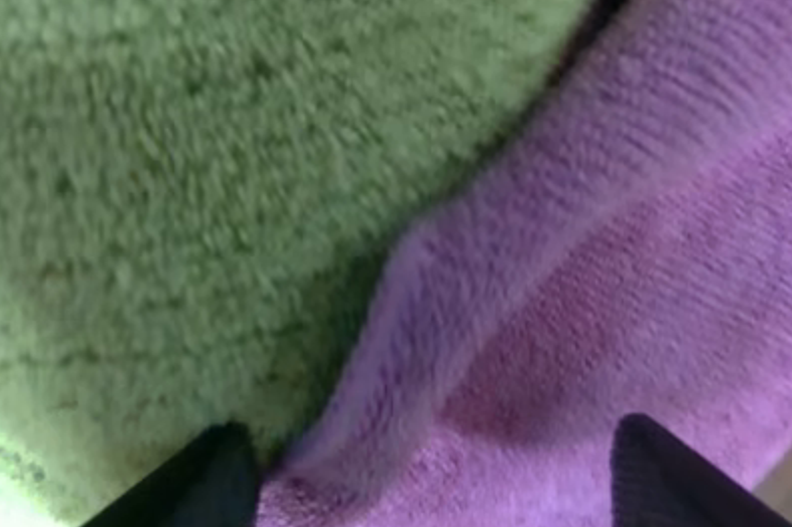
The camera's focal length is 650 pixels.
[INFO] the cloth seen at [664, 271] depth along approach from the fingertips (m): 0.028
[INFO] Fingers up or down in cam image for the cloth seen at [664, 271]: up
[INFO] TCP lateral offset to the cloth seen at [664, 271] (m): right 0.041
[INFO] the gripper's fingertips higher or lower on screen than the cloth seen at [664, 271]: lower
